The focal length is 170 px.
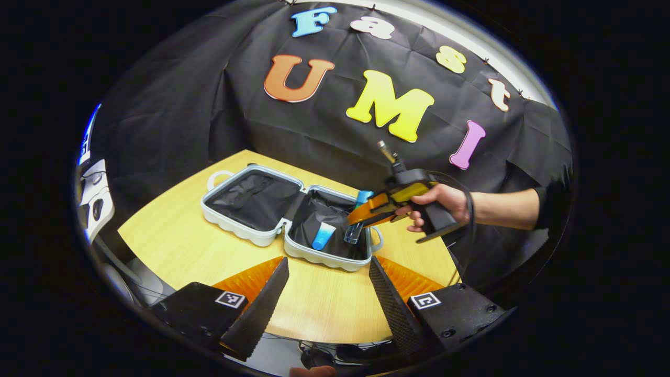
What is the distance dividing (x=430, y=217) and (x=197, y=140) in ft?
3.270

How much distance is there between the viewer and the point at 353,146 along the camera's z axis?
2.332ft

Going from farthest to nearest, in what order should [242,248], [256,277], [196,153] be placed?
[196,153] → [242,248] → [256,277]

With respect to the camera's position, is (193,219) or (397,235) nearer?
(193,219)

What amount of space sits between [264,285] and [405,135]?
0.767 metres

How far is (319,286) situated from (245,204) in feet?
0.967

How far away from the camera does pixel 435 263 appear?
49.5 cm

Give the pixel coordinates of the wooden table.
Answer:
(172, 246)

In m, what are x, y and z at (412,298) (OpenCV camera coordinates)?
(0.043, 0.067, 0.065)

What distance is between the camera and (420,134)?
648mm

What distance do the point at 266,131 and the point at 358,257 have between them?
72.0 centimetres

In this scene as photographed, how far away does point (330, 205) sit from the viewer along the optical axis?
60.1cm

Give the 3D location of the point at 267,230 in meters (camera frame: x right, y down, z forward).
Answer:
(-0.150, 0.101, 0.342)

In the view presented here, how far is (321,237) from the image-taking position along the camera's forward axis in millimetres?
427

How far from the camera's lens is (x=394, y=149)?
697mm

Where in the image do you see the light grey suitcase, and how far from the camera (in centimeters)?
[246,235], 32.2 centimeters

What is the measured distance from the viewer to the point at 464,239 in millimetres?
775

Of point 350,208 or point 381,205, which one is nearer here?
point 381,205

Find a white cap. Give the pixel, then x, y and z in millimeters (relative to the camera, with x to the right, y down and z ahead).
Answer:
[323,235], at (-29, 140, 435)

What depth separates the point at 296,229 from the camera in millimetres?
421
